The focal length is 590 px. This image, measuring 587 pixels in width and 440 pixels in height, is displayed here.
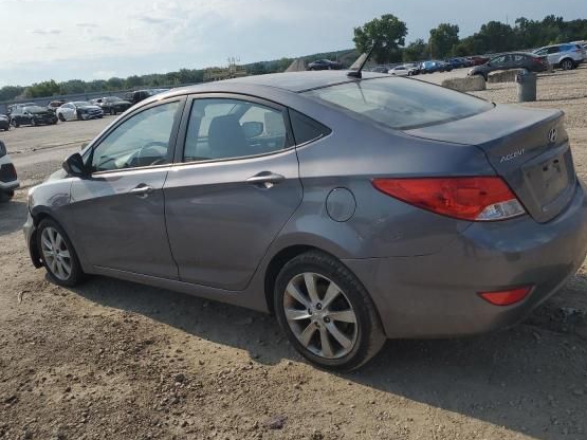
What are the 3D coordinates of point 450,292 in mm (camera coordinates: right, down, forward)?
(771, 357, 2901)

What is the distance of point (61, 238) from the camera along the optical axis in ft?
16.9

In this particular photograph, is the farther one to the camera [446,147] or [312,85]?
[312,85]

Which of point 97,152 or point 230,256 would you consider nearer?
point 230,256

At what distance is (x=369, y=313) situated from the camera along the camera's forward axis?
3129mm

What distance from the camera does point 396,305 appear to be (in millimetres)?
3039

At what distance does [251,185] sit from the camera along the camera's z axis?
3502mm

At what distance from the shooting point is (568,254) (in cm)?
312

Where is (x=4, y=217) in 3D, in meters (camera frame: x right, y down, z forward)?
(-4.31, -0.04, 8.74)

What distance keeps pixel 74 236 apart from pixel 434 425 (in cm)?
334

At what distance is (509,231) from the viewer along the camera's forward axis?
284cm

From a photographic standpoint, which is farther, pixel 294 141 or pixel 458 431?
pixel 294 141

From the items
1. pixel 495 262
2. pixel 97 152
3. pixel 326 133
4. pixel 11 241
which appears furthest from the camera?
pixel 11 241

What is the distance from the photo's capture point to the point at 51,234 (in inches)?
206

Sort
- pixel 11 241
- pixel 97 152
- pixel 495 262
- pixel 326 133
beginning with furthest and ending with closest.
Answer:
pixel 11 241, pixel 97 152, pixel 326 133, pixel 495 262

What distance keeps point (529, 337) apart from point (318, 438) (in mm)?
1522

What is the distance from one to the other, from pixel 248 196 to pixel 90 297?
2.30 metres

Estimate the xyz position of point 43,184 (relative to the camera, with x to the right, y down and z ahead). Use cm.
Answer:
(-225, -32, 527)

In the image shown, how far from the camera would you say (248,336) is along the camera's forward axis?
13.4 ft

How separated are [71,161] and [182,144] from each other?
4.29ft

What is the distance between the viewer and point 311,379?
3.45 meters

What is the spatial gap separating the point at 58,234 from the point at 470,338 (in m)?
3.54

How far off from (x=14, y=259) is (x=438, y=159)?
521 centimetres
